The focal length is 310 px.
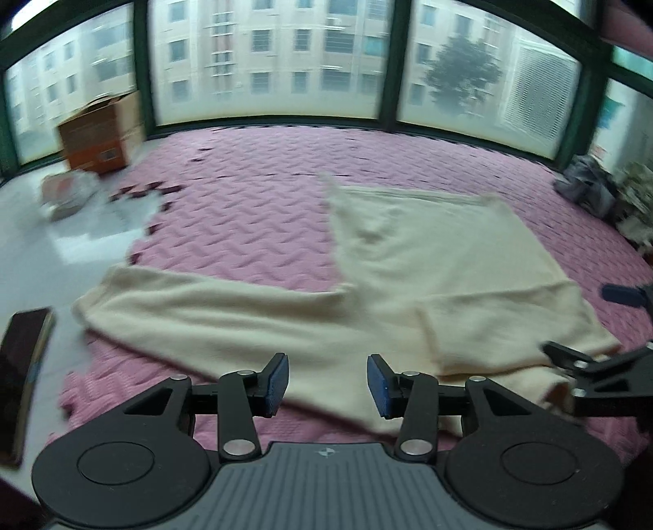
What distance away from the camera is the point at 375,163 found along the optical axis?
474 mm

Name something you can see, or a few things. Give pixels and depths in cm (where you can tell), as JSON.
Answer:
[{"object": "sweater", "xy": [429, 285], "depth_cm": 25.8}, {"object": "phone", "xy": [25, 367]}, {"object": "pink quilted mat", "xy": [245, 212], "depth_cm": 33.7}, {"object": "cardboard box", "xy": [98, 135], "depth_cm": 40.4}]

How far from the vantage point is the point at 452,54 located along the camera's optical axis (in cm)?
53.1

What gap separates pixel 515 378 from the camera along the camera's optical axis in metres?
0.179

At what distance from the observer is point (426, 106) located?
0.640 m

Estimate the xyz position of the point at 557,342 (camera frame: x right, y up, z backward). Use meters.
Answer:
(0.195, -0.047, -0.201)

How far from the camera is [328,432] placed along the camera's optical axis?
0.541ft

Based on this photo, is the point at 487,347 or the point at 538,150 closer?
the point at 487,347

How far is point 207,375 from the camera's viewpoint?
0.185 meters

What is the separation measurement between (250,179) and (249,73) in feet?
1.282

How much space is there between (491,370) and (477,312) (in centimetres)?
5.4

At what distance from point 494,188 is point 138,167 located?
0.651m

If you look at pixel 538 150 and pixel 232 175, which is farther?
pixel 538 150

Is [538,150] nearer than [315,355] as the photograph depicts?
No

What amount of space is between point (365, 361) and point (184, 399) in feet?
0.451

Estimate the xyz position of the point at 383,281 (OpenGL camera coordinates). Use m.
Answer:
(0.047, 0.004, -0.257)

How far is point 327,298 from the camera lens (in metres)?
0.221

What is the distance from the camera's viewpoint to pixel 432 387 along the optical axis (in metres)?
0.087
